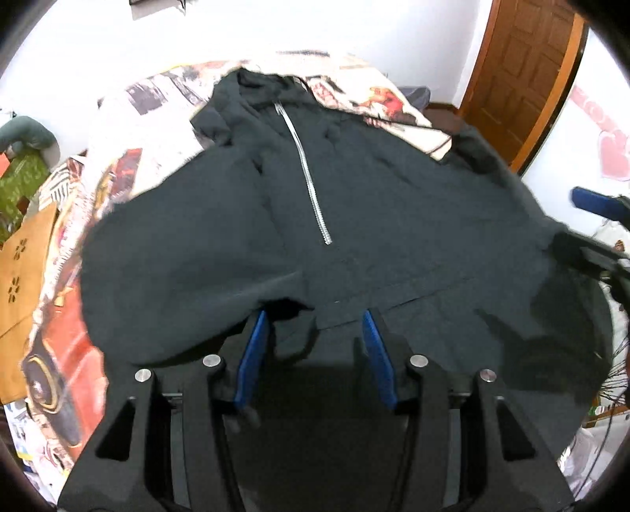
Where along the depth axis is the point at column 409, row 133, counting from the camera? The camera is 39.0 cm from the point at column 409, row 133.
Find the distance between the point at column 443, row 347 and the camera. The camera is 15.6 cm from the point at column 443, row 347.
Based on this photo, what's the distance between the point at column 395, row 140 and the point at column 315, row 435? Best guess: 33.2 cm.
